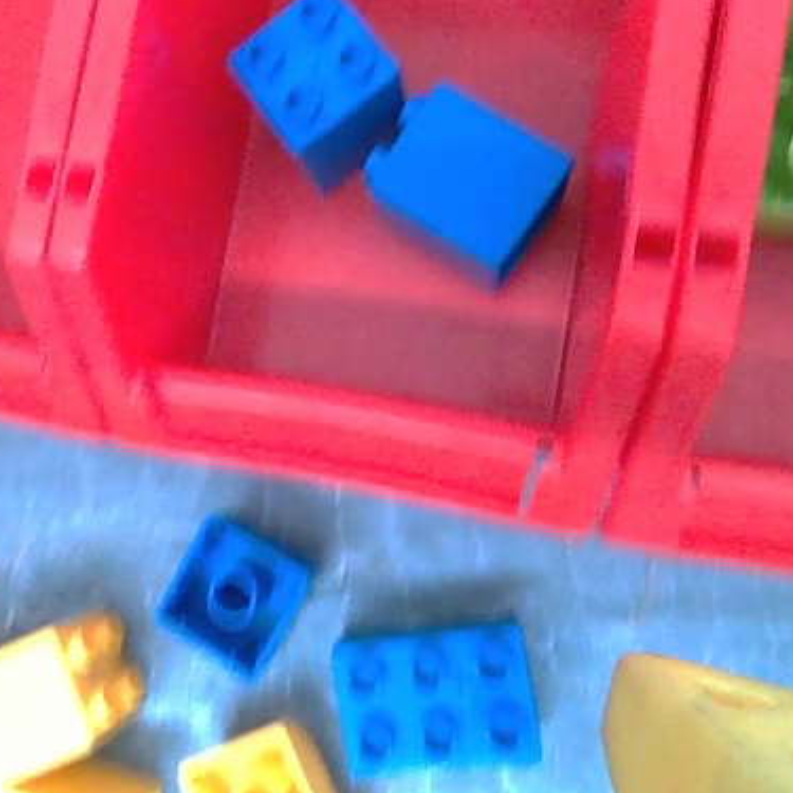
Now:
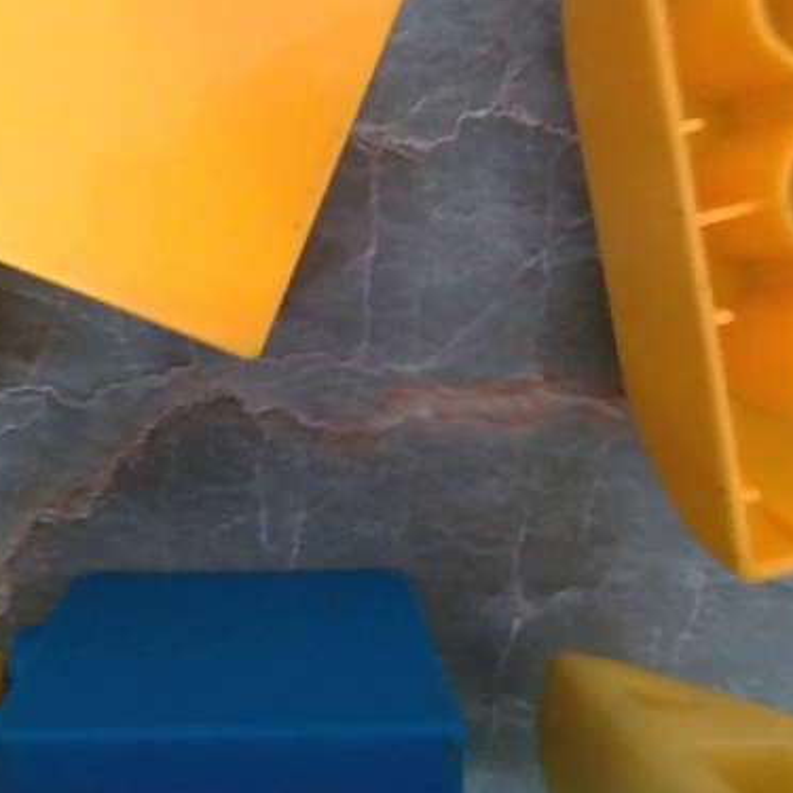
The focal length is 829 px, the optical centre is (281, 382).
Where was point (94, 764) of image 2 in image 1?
out of view
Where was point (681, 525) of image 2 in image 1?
out of view
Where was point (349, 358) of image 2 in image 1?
out of view
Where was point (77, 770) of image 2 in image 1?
out of view
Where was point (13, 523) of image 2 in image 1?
out of view
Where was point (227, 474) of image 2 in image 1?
out of view
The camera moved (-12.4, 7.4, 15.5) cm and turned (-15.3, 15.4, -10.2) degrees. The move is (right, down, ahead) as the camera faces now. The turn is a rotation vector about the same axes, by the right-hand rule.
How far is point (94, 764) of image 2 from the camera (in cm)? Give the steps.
Same point in image 1: out of view, so can't triangulate
Estimated depth ≈ 6.6 cm
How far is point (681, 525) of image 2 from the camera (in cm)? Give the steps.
Same point in image 1: out of view, so can't triangulate
Estimated depth ≈ 9.6 cm
